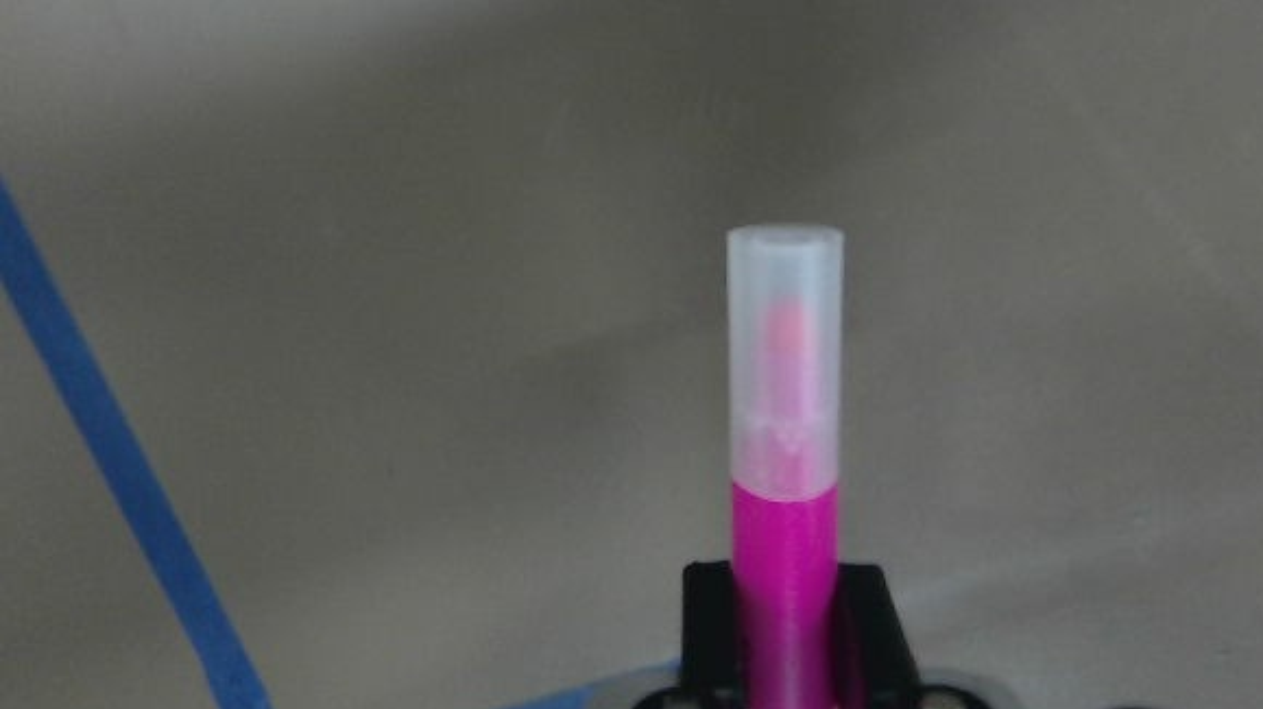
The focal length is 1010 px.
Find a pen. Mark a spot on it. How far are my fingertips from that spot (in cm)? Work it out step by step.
Where the fingertips would meet: pixel (782, 625), depth ≈ 16.0 cm
Pen: pixel (782, 269), depth ≈ 13.7 cm
Ahead = object depth − fingertip depth = 13.7 − 16.0 = -2.3 cm
Right of the fingertips ≈ -0.2 cm
Down from the fingertips ≈ -5.7 cm
Straight-line distance = √(ahead² + right² + down²) = √((-2.3)² + (-0.2)² + (-5.7)²) = 6.1 cm
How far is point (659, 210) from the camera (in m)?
0.182
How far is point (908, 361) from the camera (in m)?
0.184
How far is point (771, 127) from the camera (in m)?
0.178
